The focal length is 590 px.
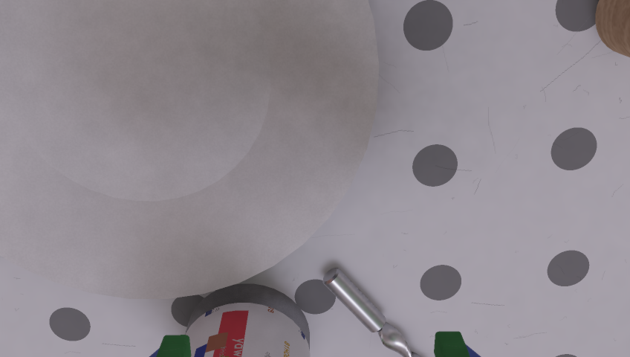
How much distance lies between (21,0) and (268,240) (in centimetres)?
12.8

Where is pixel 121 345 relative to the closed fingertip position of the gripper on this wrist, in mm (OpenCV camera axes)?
(-90, 31, 106)

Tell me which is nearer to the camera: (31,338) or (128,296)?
(128,296)

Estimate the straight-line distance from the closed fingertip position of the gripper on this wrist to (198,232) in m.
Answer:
0.09

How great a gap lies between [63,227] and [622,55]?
23.2cm

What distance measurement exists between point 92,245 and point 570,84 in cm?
20.3

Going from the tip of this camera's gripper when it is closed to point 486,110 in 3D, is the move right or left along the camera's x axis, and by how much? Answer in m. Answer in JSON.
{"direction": "right", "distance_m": 0.069}

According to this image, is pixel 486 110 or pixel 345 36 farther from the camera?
pixel 486 110

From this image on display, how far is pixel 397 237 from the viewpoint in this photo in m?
0.26

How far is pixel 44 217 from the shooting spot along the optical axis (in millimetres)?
239

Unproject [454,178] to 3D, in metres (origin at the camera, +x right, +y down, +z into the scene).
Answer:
(0.058, 0.000, 0.246)

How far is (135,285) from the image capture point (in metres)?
0.25

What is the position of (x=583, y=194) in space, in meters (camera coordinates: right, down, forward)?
(0.114, 0.007, 0.250)

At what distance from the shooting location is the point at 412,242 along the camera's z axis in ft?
0.84

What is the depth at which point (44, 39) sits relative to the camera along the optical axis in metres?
0.22

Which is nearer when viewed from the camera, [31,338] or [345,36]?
[345,36]

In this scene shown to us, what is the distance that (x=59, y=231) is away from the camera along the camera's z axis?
240 mm

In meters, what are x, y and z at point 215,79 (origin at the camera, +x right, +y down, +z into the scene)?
(-0.038, -0.038, 0.225)

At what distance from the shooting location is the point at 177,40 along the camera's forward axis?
219mm

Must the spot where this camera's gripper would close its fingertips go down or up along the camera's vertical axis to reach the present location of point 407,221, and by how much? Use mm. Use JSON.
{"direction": "up", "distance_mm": 29}

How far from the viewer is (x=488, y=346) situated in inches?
11.00

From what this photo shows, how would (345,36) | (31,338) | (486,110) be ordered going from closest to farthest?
(345,36), (486,110), (31,338)

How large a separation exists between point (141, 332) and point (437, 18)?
0.19 m

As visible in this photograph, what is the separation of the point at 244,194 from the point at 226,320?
0.171 feet

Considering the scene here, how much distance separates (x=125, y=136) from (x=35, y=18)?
0.05 m

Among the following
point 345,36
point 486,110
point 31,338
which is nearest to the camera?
point 345,36

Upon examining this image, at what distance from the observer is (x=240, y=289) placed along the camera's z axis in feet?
0.85
